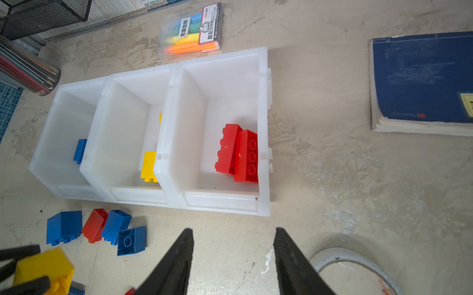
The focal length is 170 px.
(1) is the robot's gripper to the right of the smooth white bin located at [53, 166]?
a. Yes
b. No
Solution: a
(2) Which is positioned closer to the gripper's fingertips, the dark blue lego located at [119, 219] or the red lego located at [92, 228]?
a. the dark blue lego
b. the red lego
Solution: a
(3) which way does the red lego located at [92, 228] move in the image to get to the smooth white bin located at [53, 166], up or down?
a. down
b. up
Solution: b
